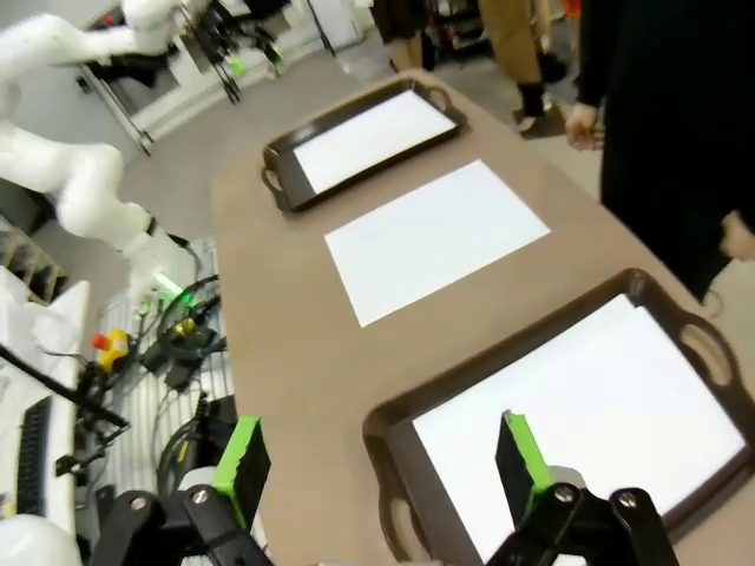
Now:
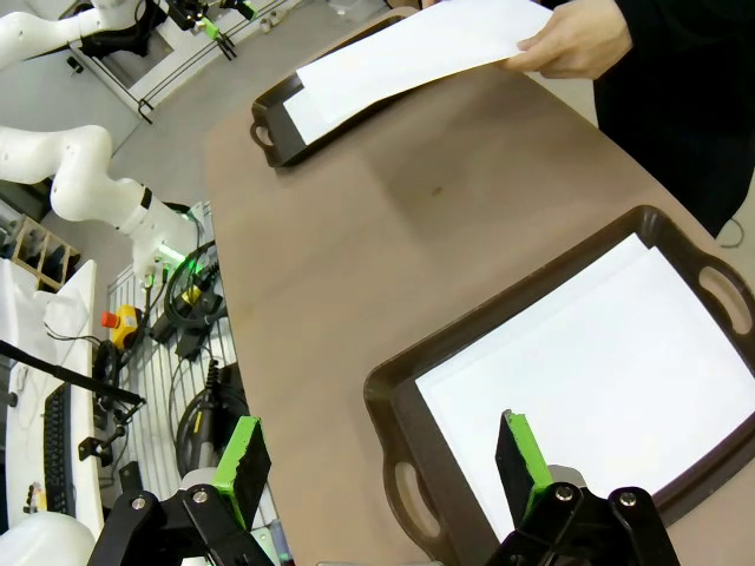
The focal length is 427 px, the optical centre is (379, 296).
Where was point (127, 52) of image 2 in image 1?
[136, 81]
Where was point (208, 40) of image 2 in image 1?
[214, 81]
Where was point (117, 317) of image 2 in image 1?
[108, 340]
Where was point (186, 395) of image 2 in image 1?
[172, 425]
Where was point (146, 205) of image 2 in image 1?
[150, 233]
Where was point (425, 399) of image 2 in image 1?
[421, 439]
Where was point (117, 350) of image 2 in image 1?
[104, 373]
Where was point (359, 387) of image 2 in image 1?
[357, 424]
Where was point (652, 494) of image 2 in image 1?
hidden
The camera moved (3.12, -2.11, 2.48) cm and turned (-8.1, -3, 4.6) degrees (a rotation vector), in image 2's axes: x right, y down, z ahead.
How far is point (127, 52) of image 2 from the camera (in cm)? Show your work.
In image 1: (136, 81)
Lens distortion: too large to triangulate
Depth by eye: about 368.2 cm
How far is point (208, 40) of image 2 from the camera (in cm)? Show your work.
In image 1: (214, 81)
Lens distortion: too large to triangulate
Depth by eye: about 395.6 cm
